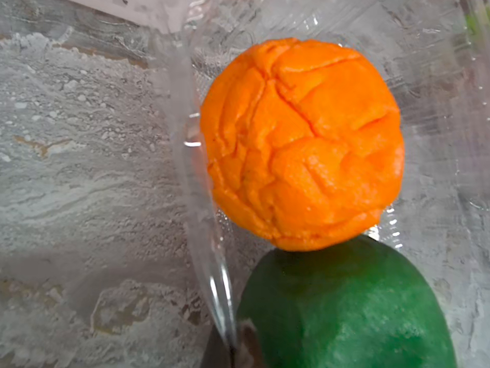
Vertical direction only, in the image: which way is the bright orange at (301, 112) from the green fruit at (342, 309), up or down? up
Check this for me: is the bright orange at (301, 112) narrower than 14cm? Yes or no? Yes
which way must the green fruit at (342, 309) travel sideways to end up centred in the photo? left
